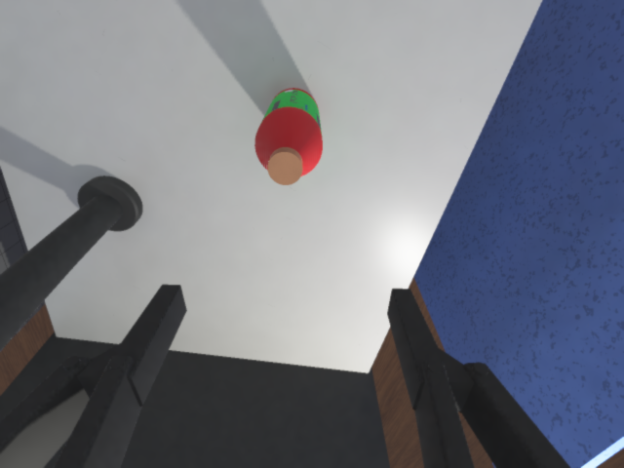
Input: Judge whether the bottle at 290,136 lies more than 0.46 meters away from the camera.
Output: No
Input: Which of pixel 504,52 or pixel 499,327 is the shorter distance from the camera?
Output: Pixel 504,52
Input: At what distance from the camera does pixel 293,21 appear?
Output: 0.394 meters
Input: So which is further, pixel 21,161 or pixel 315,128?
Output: Pixel 21,161
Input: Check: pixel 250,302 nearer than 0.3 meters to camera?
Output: No
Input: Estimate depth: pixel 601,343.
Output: 0.492 meters
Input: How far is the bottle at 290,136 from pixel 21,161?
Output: 0.453 meters
